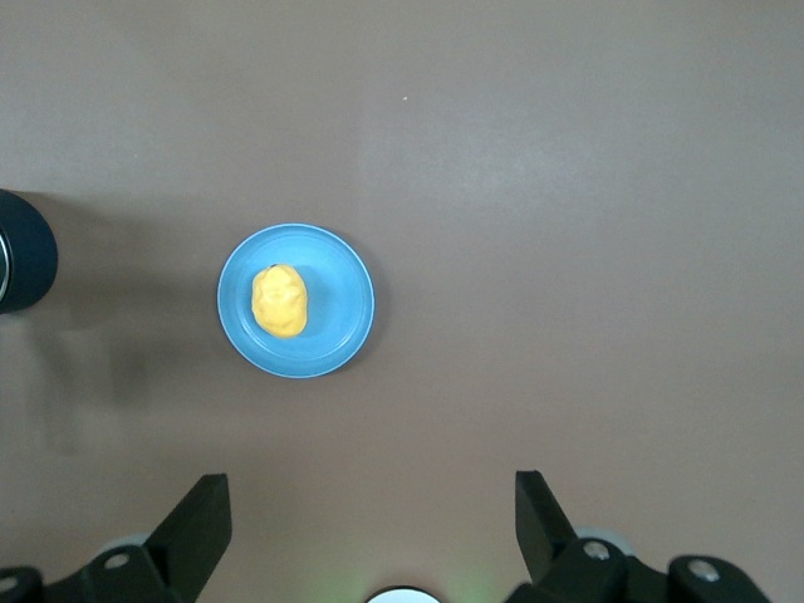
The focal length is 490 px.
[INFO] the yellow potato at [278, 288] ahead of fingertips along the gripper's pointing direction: 41.9 cm
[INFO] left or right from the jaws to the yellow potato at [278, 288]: left
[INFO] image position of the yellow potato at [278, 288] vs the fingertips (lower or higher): higher
